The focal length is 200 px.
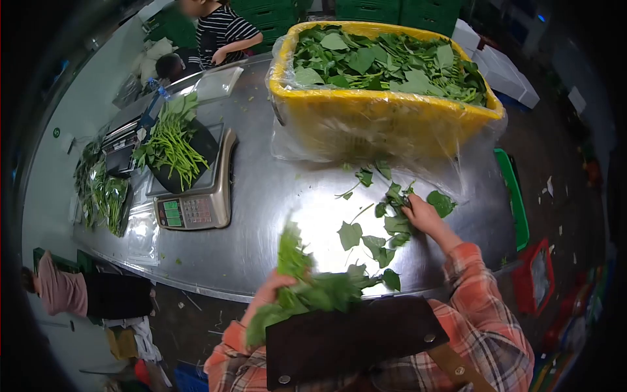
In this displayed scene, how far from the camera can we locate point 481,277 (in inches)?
10.05

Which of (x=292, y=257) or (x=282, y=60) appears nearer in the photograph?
(x=292, y=257)

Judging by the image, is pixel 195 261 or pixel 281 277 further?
pixel 195 261

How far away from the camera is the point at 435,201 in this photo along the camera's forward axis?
21.54 inches

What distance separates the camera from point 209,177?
521 millimetres

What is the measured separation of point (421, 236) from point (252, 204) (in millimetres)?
513

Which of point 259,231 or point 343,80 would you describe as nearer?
point 343,80

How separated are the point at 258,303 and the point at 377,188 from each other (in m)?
0.453

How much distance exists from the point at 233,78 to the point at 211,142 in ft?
1.592

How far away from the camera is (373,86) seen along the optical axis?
39.7 cm

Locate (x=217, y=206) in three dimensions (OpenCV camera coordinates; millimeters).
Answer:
(-297, 30, 545)

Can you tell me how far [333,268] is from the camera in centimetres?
51.1

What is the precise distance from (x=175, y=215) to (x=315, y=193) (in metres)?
0.480

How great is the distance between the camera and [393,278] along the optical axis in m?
0.489

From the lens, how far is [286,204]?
59.0 centimetres

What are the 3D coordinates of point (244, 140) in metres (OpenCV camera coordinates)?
(-0.264, -0.205, 0.678)

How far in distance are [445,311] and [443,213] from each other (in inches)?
15.88

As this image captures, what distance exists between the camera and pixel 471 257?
0.307m

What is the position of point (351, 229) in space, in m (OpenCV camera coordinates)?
(0.091, 0.087, 0.530)

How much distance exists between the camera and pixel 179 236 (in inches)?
22.66

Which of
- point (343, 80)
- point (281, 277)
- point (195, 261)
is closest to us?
point (281, 277)

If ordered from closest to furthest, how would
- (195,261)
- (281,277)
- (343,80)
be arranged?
(281,277) → (343,80) → (195,261)

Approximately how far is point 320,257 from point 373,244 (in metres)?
0.148
